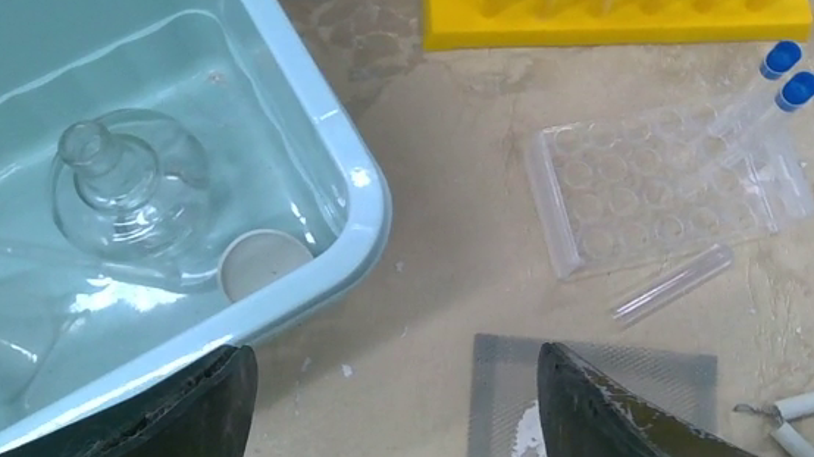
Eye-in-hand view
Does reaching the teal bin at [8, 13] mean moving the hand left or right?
left
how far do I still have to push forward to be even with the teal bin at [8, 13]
190 mm
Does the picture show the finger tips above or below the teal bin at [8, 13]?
below
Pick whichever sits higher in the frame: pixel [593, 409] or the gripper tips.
the gripper tips
